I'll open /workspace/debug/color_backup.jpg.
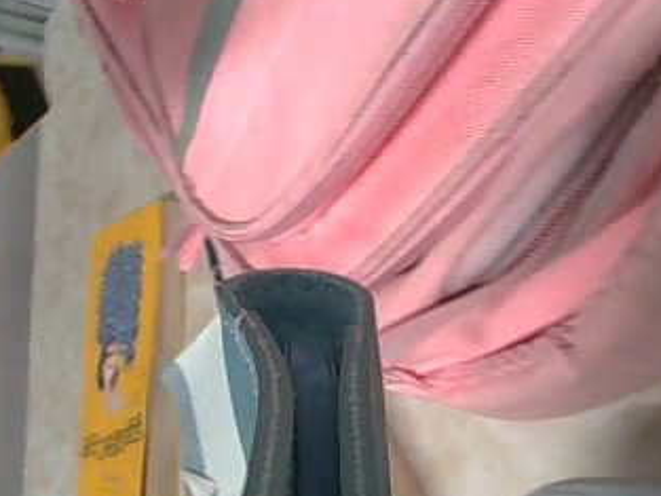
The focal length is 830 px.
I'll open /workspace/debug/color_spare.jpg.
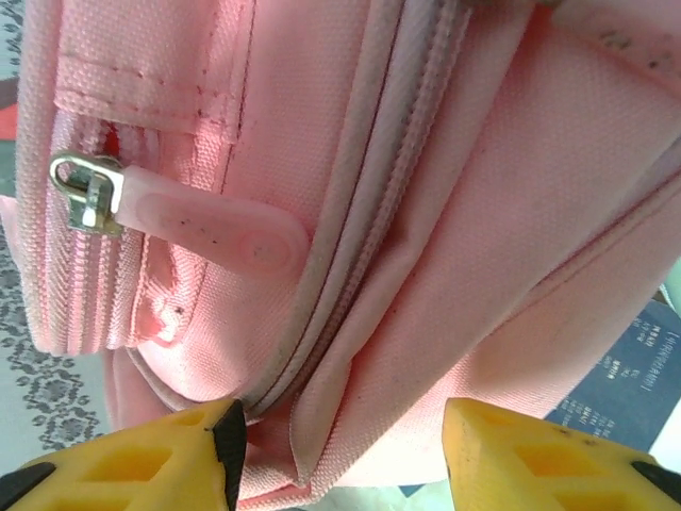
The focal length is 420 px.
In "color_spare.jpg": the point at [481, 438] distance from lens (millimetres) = 71
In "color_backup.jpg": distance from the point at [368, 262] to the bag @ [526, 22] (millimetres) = 90
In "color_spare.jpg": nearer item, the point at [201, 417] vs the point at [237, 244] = point at [201, 417]
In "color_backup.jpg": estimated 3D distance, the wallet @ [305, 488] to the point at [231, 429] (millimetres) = 330
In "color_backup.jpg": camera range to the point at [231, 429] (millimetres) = 400
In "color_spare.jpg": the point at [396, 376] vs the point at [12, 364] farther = point at [12, 364]
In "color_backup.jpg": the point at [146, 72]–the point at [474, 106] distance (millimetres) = 138
